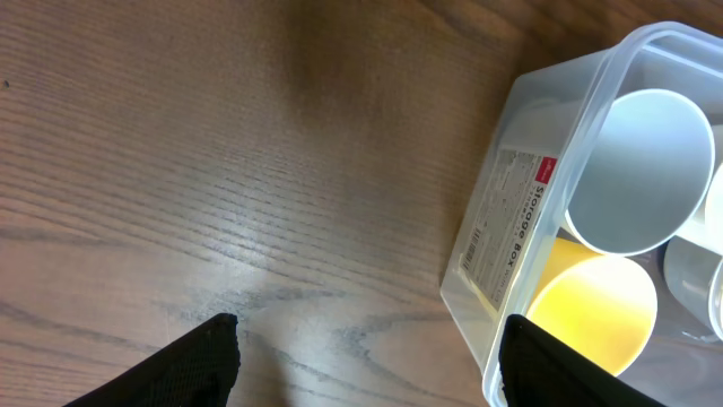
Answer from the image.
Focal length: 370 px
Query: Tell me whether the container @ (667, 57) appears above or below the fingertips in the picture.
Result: above
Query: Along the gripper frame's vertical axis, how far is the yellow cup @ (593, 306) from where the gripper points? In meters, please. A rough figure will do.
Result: down: 0.07m
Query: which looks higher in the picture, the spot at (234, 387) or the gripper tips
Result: the gripper tips
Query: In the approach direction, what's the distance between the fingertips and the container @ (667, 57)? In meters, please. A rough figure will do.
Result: 0.10m
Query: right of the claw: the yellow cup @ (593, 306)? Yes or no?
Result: yes
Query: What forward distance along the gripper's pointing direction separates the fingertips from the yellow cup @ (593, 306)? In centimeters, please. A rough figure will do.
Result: 9cm
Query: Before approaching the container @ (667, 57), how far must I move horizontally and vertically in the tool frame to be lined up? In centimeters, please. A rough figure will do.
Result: right: 13cm; up: 6cm
